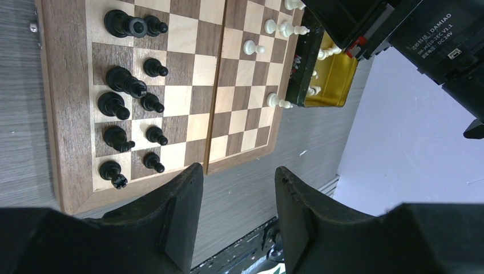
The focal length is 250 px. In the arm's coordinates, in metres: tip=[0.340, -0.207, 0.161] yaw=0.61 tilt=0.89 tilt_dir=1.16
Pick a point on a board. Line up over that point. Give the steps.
Board: pixel (83, 51)
Where the gripper would land: (143, 118)
Gap right in the picture ≈ -0.035 m
Gap up in the picture ≈ 0.061 m
Picture right, in the arm's axes = (cos(yaw), sin(yaw)) = (cos(0.61), sin(0.61)) = (0.820, 0.573)
Picture up, in the arm's axes = (-sin(yaw), cos(yaw)) = (-0.573, 0.820)
Move = gap right × picture right + gap up × picture up = -0.035 × (0.820, 0.573) + 0.061 × (-0.573, 0.820) = (-0.064, 0.030) m
Target = tip + move = (0.340, -0.207) + (-0.064, 0.030) = (0.276, -0.177) m
Length of the move = √((-0.064)² + 0.030²) = 0.071 m
Lined up to begin with (within 0.02 m)? 0.071 ≥ 0.02, so no
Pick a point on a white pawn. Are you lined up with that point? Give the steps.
White pawn: pixel (251, 48)
Where the gripper would land: (143, 118)
Gap right in the picture ≈ 0.135 m
Gap up in the picture ≈ 0.051 m
Picture right, in the arm's axes = (cos(yaw), sin(yaw)) = (cos(0.61), sin(0.61)) = (0.820, 0.573)
Picture up, in the arm's axes = (-sin(yaw), cos(yaw)) = (-0.573, 0.820)
Move = gap right × picture right + gap up × picture up = 0.135 × (0.820, 0.573) + 0.051 × (-0.573, 0.820) = (0.081, 0.119) m
Target = tip + move = (0.340, -0.207) + (0.081, 0.119) = (0.421, -0.088) m
Length of the move = √(0.081² + 0.119²) = 0.144 m
Lined up (within 0.02 m)? 0.144 ≥ 0.02, so no
